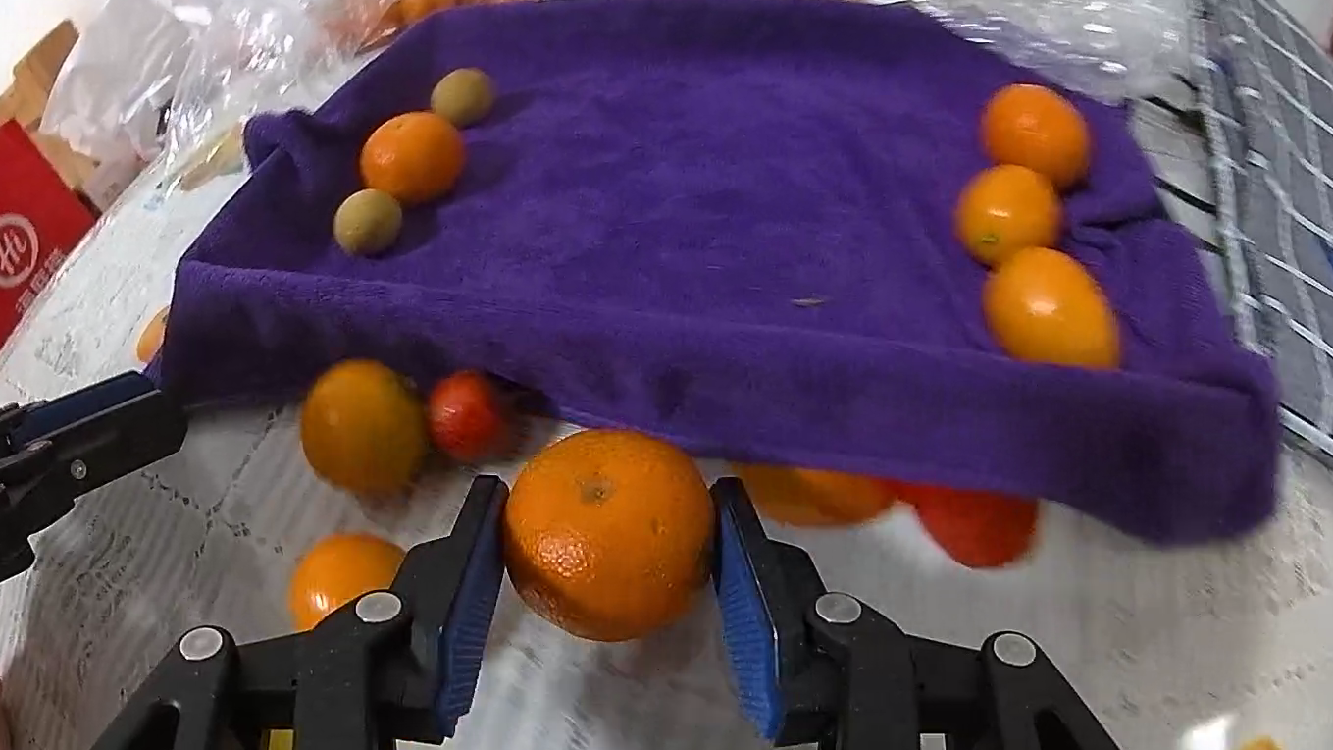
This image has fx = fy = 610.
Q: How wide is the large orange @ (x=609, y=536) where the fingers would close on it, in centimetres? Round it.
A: 4
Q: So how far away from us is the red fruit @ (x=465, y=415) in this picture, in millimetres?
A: 142
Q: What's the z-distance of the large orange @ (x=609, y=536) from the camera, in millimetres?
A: 97
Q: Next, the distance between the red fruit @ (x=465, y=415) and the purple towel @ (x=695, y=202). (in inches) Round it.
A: 4
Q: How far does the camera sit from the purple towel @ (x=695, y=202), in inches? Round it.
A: 8
